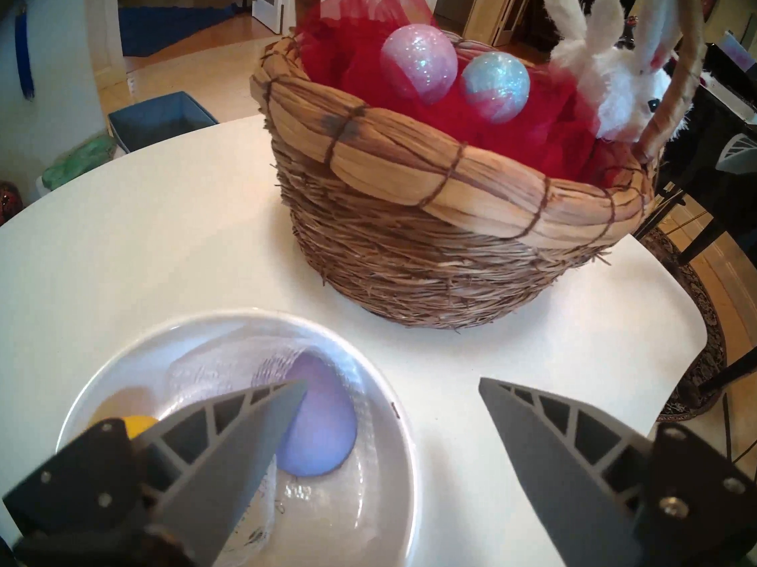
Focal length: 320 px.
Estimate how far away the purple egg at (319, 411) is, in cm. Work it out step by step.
Physical span ≈ 4.9 cm
Edges: (313, 476), (324, 362)
Span in pixels = sqrt((324 - 313)^2 + (476 - 362)^2) = 115 px
Distance = focal length * physical span / span in pixels = 320 * 4.9 / 115 = 13.6 cm
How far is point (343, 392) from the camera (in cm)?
14.3
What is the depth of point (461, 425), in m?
0.187
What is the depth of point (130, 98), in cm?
164.5
